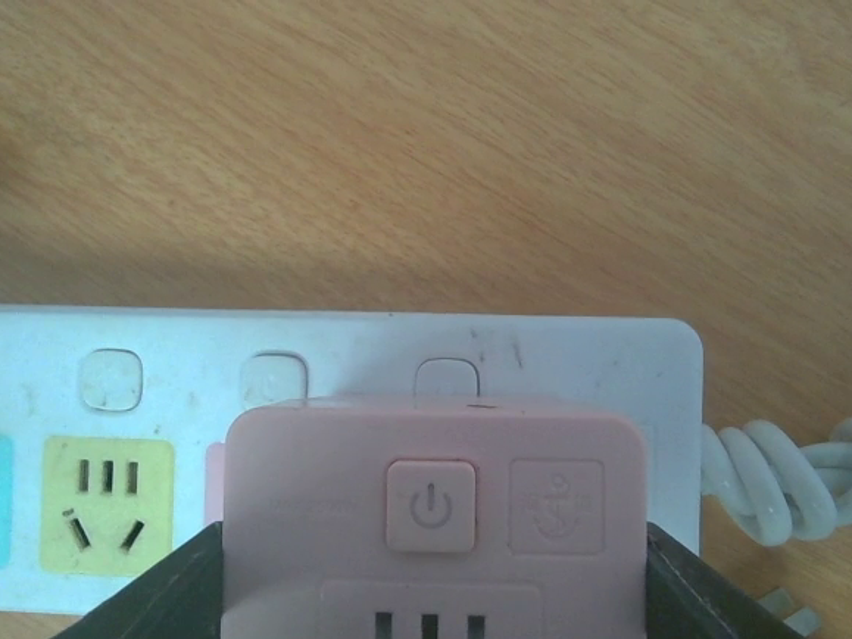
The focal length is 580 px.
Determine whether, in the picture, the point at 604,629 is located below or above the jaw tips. below
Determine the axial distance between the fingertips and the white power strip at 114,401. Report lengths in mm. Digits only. 51
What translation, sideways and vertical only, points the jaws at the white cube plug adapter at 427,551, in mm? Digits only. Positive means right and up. [-1, +13]
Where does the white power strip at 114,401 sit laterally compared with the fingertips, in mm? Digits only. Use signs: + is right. -79
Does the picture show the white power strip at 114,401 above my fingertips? yes
